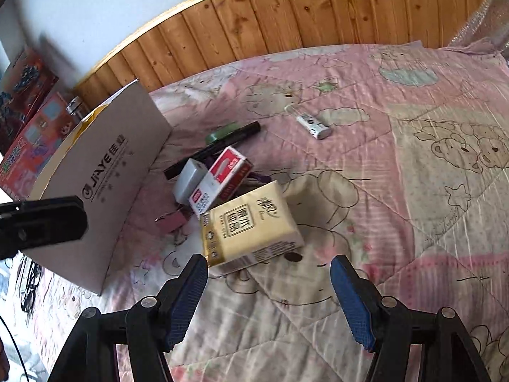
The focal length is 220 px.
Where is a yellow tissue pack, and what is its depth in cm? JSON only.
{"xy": [251, 230], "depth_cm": 14.2}
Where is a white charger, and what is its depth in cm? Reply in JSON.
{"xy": [190, 179], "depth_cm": 19.4}
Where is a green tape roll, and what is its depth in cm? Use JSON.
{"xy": [222, 133], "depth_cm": 25.0}
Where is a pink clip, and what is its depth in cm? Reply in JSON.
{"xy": [172, 223], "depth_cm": 19.4}
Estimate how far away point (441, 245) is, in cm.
11.5
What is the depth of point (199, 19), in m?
0.398
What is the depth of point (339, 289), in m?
0.096
